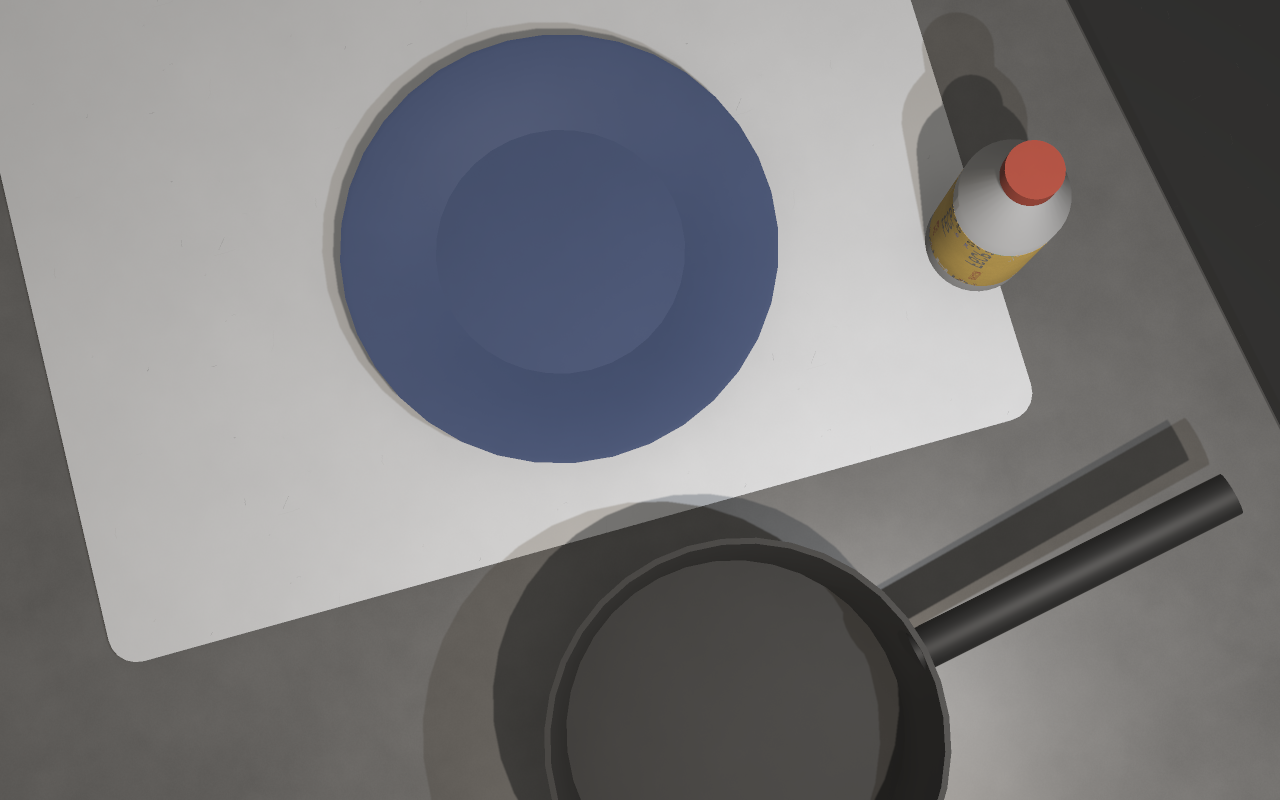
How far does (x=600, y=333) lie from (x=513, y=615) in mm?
167

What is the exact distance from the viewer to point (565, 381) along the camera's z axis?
977mm

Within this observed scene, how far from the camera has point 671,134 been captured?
3.254 ft

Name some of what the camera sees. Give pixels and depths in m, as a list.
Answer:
- plate (559, 248): 0.989 m

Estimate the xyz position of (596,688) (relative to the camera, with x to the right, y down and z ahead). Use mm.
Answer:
(-24, 161, 956)

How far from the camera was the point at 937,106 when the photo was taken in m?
1.005

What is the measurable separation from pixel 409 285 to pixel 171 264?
0.140 m

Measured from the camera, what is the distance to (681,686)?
956mm

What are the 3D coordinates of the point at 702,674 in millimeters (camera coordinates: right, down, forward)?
(35, 153, 957)

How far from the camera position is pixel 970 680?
960 mm

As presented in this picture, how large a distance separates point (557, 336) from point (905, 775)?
311mm

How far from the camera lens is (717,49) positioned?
1.010 m

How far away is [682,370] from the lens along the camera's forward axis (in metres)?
0.971

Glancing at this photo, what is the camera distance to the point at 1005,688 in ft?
3.148
